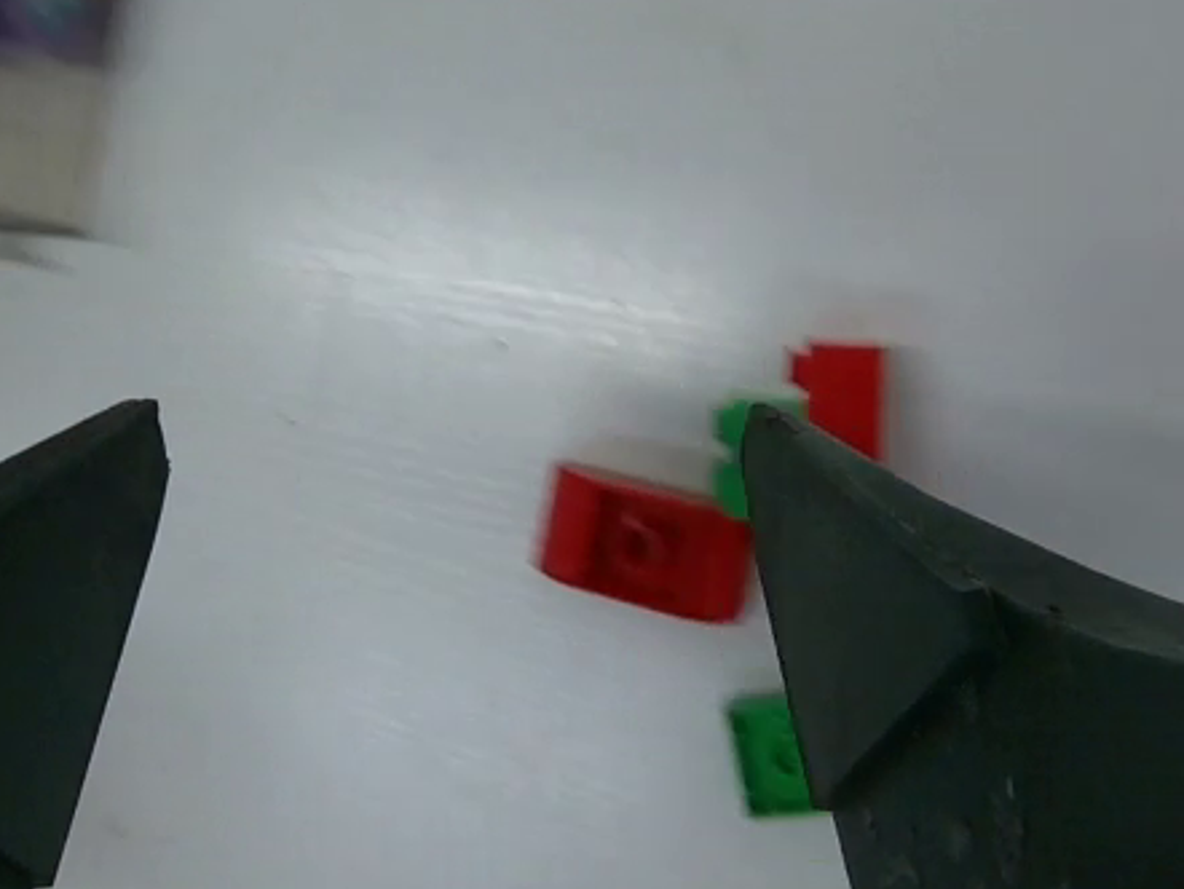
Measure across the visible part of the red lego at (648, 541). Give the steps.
Real size: about 3.4 cm
Edges: (634, 602), (662, 488)
Size in pixels = sqrt((662 - 634)^2 + (602 - 488)^2) = 117 px
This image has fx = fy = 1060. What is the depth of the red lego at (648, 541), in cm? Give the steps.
Depth = focal length * real size / size in pixels = 1060 * 3.4 / 117 = 30.8 cm
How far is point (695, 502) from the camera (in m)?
0.29
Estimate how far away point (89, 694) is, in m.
0.12
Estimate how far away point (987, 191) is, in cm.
28.8
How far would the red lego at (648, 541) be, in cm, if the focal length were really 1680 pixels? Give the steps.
Depth = focal length * real size / size in pixels = 1680 * 3.4 / 117 = 48.8 cm
